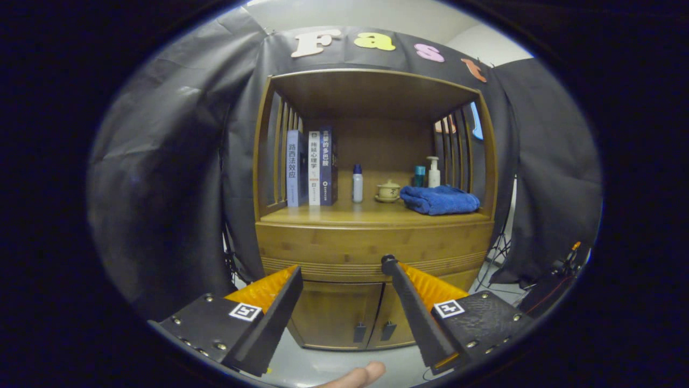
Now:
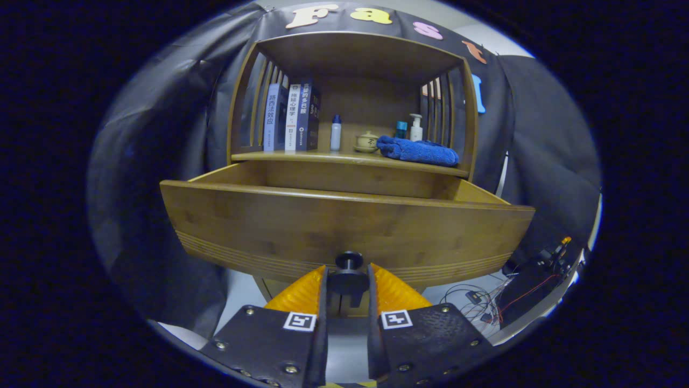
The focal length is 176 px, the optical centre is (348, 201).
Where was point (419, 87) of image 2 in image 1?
[432, 124]
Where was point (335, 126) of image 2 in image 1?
[356, 177]
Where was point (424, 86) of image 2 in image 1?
[437, 123]
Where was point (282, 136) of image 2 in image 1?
[305, 189]
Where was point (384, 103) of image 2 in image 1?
[399, 145]
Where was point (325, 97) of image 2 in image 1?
[341, 142]
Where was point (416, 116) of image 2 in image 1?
[433, 159]
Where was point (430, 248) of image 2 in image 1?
hidden
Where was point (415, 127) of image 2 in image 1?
[433, 171]
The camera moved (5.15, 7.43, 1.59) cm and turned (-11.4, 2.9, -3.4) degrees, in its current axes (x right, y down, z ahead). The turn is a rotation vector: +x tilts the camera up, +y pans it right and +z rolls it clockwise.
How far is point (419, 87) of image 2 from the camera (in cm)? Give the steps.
In image 1: (432, 124)
Lens distortion: too large to triangulate
Depth ≈ 53.8 cm
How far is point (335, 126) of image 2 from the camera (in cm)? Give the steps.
In image 1: (356, 177)
Lens distortion: too large to triangulate
Depth ≈ 52.5 cm
